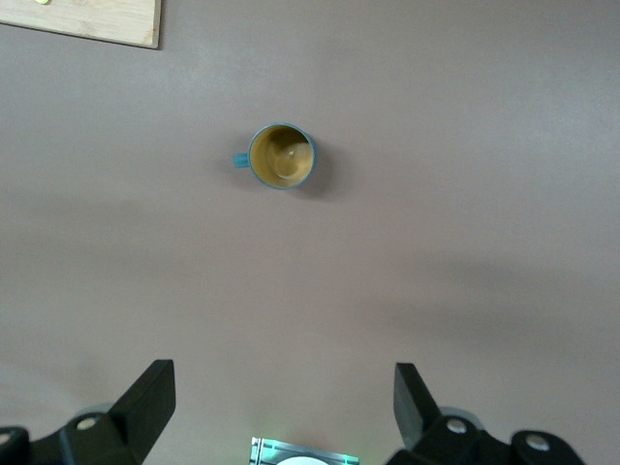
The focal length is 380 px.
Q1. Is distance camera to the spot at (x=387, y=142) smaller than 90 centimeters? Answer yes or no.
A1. Yes

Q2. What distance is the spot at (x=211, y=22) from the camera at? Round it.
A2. ~52 centimeters

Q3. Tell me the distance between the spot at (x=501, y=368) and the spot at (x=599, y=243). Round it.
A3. ~24 centimeters

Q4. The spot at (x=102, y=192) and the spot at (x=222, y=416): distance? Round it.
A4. ~44 centimeters

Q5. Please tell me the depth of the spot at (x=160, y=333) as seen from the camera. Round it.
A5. ~64 centimeters

